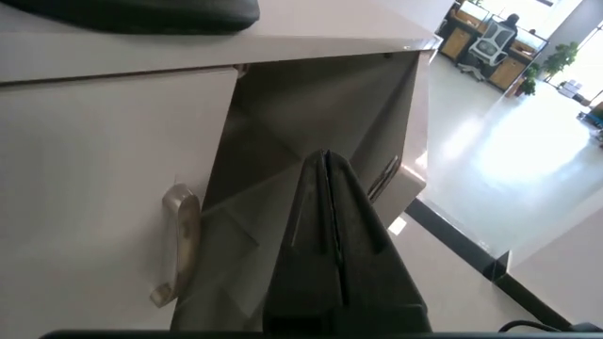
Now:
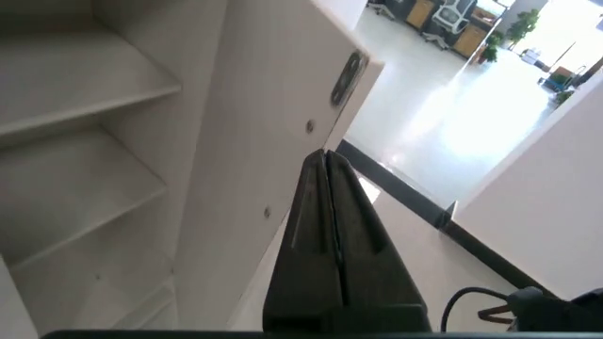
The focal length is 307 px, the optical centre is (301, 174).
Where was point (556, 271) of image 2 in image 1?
out of view
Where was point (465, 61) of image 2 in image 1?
[502, 93]
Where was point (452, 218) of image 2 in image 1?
[508, 272]
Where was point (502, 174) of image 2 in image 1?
[571, 230]
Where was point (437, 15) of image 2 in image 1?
[474, 47]
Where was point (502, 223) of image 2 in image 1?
[567, 281]
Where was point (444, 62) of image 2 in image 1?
[479, 94]
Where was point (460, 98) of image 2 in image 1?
[498, 132]
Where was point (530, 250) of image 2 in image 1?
[601, 314]
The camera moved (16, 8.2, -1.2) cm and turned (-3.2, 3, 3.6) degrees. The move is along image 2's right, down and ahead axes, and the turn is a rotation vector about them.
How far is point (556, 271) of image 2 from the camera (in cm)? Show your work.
Same point in image 1: out of view, so can't triangulate
Depth by eye: about 123.9 cm
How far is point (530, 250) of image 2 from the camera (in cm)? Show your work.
Same point in image 1: (601, 314)
Lens distortion: small
Corrected for the turn = (601, 314) rotated by (3.2, -3, -3.6) degrees = (572, 271)
Disparity in x = 572 - 530 = 42 px
Pixels from centre = 572 - 301 = 271 px
Depth = (focal length * move right - pixels from centre * move ahead) / disparity = (307 * 16 - 271 * (-1.2)) / 42 = (4912 - (-325.2)) / 42 = 5237.2 / 42 = 124.7 cm
